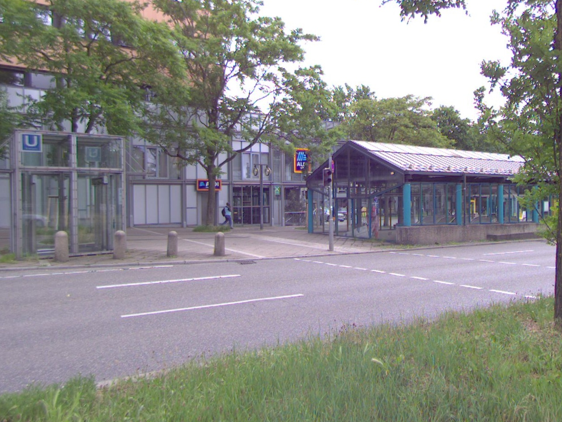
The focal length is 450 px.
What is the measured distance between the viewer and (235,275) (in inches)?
396

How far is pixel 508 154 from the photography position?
14.7 ft

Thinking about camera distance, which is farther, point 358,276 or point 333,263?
point 333,263

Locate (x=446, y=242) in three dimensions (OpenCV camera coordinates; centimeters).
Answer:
(696, 129, 1824)

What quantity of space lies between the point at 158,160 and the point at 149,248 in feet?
52.9

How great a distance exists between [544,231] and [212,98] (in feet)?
78.6

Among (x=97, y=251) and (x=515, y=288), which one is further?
(x=97, y=251)

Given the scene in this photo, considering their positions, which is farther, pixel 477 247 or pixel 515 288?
pixel 477 247

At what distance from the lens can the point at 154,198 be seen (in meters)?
29.3

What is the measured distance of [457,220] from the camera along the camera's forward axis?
20.2m

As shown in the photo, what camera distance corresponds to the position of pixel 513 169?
4639 millimetres

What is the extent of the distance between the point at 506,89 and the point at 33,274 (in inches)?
415

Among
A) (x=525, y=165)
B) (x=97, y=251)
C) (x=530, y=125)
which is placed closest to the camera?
(x=525, y=165)

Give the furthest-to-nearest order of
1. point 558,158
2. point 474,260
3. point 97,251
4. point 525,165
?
point 97,251 > point 474,260 > point 525,165 > point 558,158

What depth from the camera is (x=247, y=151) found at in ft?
107

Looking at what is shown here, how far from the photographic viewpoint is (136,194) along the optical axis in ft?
94.1

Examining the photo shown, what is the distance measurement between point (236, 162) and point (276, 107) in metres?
9.50

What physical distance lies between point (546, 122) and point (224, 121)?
23233mm

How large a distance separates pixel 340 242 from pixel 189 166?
619 inches

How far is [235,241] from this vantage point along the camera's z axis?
18.2 metres

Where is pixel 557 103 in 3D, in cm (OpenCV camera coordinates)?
(263, -98, 400)

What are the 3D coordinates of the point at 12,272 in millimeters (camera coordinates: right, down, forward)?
(-6269, 1395, 11171)

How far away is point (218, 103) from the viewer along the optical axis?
2626cm
